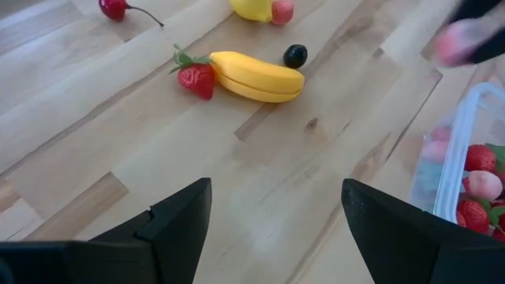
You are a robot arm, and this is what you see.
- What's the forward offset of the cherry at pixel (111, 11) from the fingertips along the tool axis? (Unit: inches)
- 6.3 inches
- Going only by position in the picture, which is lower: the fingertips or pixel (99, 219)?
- pixel (99, 219)
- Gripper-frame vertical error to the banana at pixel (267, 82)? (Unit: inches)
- 1.2 inches up
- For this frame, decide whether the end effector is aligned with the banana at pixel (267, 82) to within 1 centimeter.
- no
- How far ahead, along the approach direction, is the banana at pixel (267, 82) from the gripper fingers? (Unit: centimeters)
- 13.7 centimeters
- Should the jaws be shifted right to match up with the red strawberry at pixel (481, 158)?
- yes
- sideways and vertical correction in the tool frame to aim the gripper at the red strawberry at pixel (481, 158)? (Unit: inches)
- 8.9 inches to the right, 1.9 inches down
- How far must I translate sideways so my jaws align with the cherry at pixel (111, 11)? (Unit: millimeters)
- 141 millimeters to the left
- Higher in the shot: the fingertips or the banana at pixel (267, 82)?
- the banana at pixel (267, 82)
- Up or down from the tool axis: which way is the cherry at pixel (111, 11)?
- up
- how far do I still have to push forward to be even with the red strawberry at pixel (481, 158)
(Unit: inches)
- 5.7 inches
